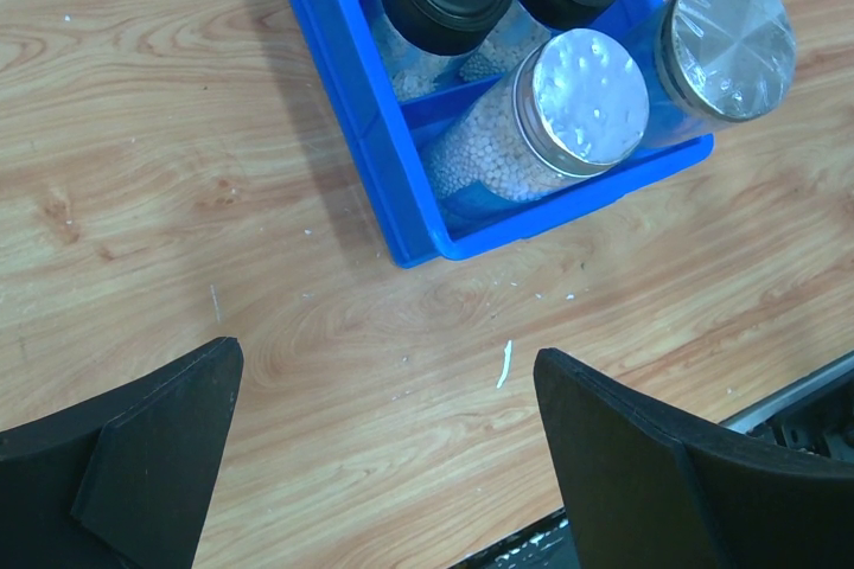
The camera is 32.2 centimeters above the work surface.
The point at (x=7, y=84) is 0.0 centimeters above the work surface.
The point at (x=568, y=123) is 15.6 centimeters above the work surface.
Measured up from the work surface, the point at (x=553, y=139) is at 15.5 centimeters.
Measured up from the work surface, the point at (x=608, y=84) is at 15.6 centimeters.
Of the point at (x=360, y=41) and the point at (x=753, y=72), the point at (x=753, y=72) is higher.
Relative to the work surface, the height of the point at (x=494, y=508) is 0.0 centimeters.
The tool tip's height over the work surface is 17.7 centimeters.
